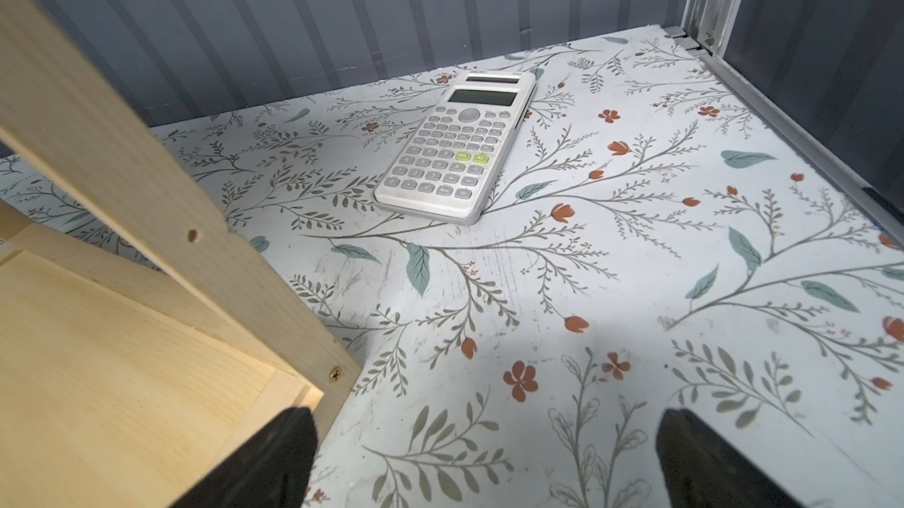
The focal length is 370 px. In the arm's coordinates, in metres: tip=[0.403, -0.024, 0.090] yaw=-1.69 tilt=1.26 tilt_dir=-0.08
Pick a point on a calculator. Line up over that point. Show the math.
Calculator: at (458, 146)
Where the gripper would land: (515, 496)
Error right in the picture: about -0.035 m
Error up in the picture: about 0.207 m
Picture right, in the arm's axes = (cos(yaw), sin(yaw)) = (cos(-1.69), sin(-1.69)) = (-0.119, -0.993)
Picture up, in the arm's axes = (-sin(yaw), cos(yaw)) = (0.993, -0.119)
Move = error right * picture right + error up * picture up = -0.035 * (-0.119, -0.993) + 0.207 * (0.993, -0.119) = (0.210, 0.010) m
Target = tip + move = (0.403, -0.024) + (0.210, 0.010) = (0.613, -0.014) m
Length of the move = sqrt(0.210^2 + 0.010^2) = 0.210 m
Lined up to begin with (within 0.02 m)? 0.210 >= 0.02, so no
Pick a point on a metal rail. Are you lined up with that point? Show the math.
Metal rail: at (833, 168)
Where the gripper would land: (515, 496)
Error right in the picture: about 0.222 m
Error up in the picture: about 0.168 m
Picture right, in the arm's axes = (cos(yaw), sin(yaw)) = (cos(-1.69), sin(-1.69)) = (-0.119, -0.993)
Picture up, in the arm's axes = (-sin(yaw), cos(yaw)) = (0.993, -0.119)
Move = error right * picture right + error up * picture up = 0.222 * (-0.119, -0.993) + 0.168 * (0.993, -0.119) = (0.140, -0.240) m
Target = tip + move = (0.403, -0.024) + (0.140, -0.240) = (0.543, -0.264) m
Length of the move = sqrt(0.140^2 + (-0.240)^2) = 0.278 m
Lined up (within 0.02 m)? 0.278 >= 0.02, so no
